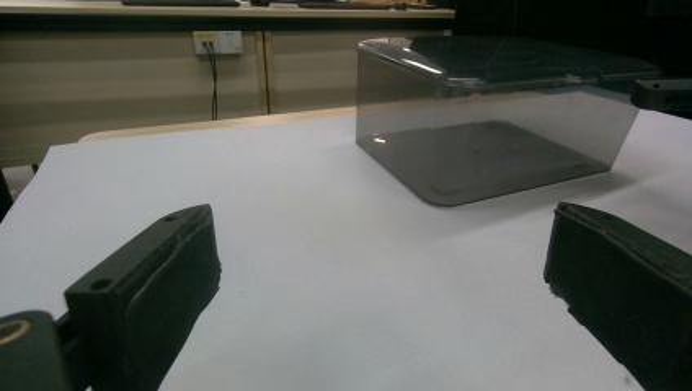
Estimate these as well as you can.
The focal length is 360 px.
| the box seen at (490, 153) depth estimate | 27 cm |
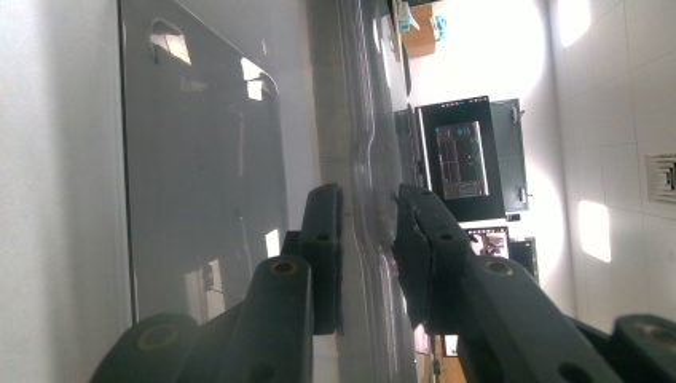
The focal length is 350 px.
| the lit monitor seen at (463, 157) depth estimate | 169 cm |
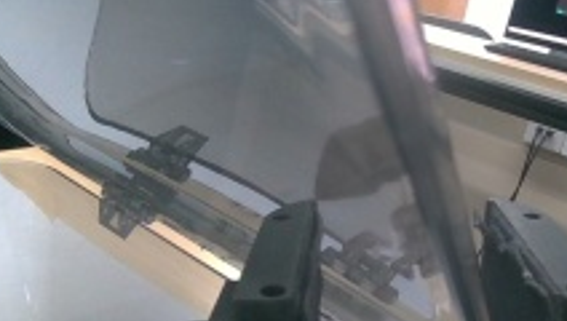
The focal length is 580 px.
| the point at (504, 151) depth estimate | 128 cm |
